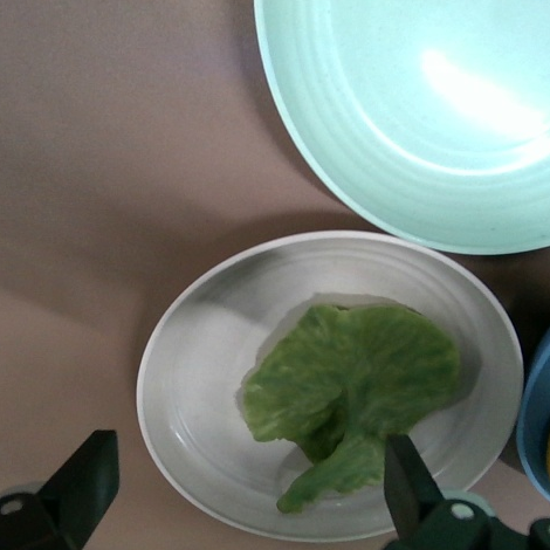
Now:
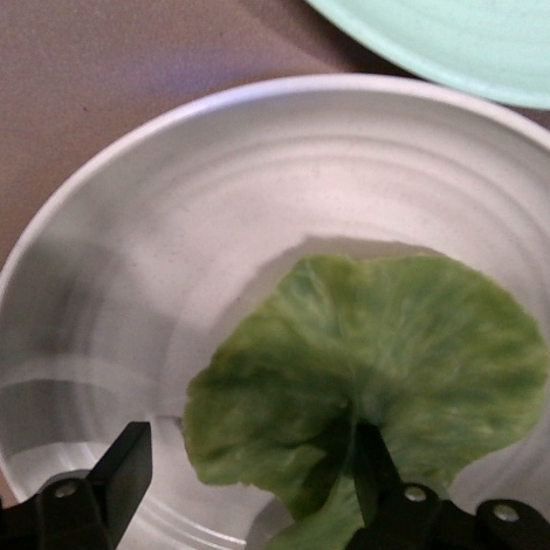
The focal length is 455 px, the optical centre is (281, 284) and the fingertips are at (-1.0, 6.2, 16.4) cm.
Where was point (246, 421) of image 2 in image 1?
[280, 403]
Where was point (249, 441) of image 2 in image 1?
[282, 414]
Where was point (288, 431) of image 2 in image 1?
[306, 407]
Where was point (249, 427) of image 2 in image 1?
[282, 406]
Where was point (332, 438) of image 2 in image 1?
[333, 410]
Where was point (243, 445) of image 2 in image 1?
[279, 416]
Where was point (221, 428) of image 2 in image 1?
[266, 407]
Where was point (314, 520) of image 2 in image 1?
[325, 463]
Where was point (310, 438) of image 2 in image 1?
[319, 411]
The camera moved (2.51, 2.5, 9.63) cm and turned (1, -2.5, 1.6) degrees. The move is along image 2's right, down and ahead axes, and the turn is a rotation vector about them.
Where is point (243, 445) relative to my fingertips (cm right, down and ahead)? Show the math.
Match in image 1: (279, 416)
Lens distortion: small
With the camera's turn undone = (279, 416) rotated by (-1, 2.5, -1.6) degrees = (303, 425)
Shift in x = 303 - 243 = 60 px
Pixels from centre = 303 - 281 = 22 px
Depth = (focal length · move right - pixels from centre · move ahead) / shift = (455 · 2.51 - 22 · 9.63) / 60 = (1142.05 - 211.86) / 60 = 930.19 / 60 = 15.5 cm
Right of the camera = (x - centre x) · depth / focal length = (243 - 281) · 15.5 / 455 = -1.3 cm
Down from the camera = (y - centre y) · depth / focal length = (445 - 284) · 15.5 / 455 = 5.5 cm
From the fingertips = (right, down, depth) - fingertips = (-1.3, 5.5, 15.5) - (-1.0, 6.2, 16.4) = (-0.3, -0.7, -0.9) cm
If I closed now, would that point be between the fingertips? yes
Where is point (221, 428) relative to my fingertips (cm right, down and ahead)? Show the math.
Match in image 1: (266, 407)
Lens distortion: small
With the camera's turn undone = (266, 407) rotated by (-1, 2.5, -1.6) degrees = (289, 416)
Shift in x = 289 - 221 = 68 px
Pixels from centre = 289 - 281 = 8 px
Depth = (focal length · move right - pixels from centre · move ahead) / shift = (455 · 2.51 - 8 · 9.63) / 68 = (1142.05 - 77.04) / 68 = 1065.01 / 68 = 15.7 cm
Right of the camera = (x - centre x) · depth / focal length = (221 - 281) · 15.7 / 455 = -2.1 cm
Down from the camera = (y - centre y) · depth / focal length = (428 - 284) · 15.7 / 455 = 5.0 cm
From the fingertips = (right, down, depth) - fingertips = (-2.1, 5.0, 15.7) - (-1.0, 6.2, 16.4) = (-1.1, -1.2, -0.7) cm
If I closed now, would that point be between the fingertips? maybe
